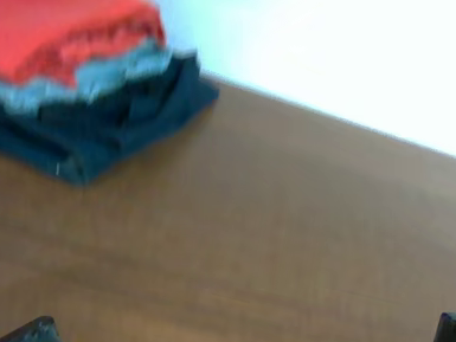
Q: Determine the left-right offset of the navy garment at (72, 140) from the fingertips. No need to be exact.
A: About 0.14 metres left.
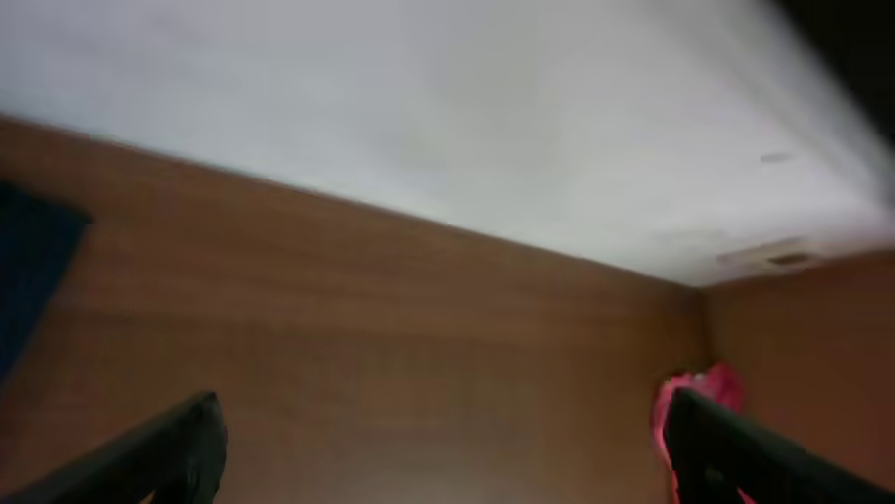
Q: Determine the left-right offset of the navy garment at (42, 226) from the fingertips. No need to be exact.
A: About 0.30 metres left.
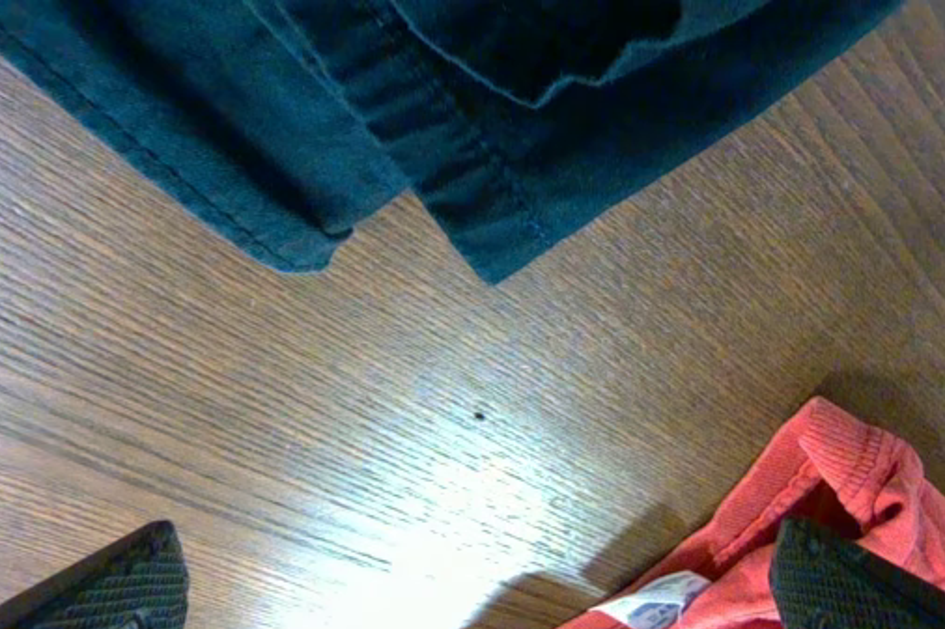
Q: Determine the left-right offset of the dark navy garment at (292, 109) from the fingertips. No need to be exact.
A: About 0.03 metres left.
